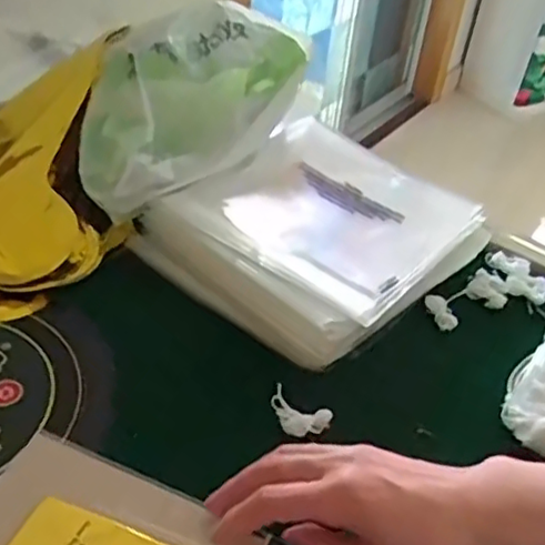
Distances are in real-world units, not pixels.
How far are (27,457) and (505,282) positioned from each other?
16.18 inches

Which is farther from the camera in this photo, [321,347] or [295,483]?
[321,347]

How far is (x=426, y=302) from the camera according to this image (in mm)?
568

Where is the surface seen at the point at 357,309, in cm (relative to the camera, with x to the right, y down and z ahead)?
(6.4, 2.7, 51.0)

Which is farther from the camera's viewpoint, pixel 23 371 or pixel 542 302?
pixel 542 302

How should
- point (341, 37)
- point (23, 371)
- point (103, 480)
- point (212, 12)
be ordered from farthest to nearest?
1. point (341, 37)
2. point (212, 12)
3. point (23, 371)
4. point (103, 480)

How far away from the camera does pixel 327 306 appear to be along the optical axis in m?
0.504

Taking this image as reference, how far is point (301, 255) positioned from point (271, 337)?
0.073m

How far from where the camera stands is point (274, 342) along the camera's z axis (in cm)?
51.8

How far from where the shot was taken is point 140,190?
570 mm

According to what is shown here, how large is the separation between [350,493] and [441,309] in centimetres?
24.9

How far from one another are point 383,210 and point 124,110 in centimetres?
24.3

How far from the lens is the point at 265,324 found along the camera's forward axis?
0.519 m

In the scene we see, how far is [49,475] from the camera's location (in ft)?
1.372

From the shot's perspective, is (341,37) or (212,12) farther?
(341,37)

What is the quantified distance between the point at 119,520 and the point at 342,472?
0.136m

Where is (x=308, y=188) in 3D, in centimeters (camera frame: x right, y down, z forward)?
(3.3, -7.8, 63.7)

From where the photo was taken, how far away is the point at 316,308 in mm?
501

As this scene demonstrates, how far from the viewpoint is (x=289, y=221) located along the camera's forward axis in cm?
58.3

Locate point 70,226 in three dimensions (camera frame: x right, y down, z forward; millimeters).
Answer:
(-160, -36, 549)

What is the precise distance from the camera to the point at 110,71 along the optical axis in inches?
23.31

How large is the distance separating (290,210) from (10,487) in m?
0.313

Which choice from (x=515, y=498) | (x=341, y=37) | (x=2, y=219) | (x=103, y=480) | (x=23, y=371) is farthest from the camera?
(x=341, y=37)
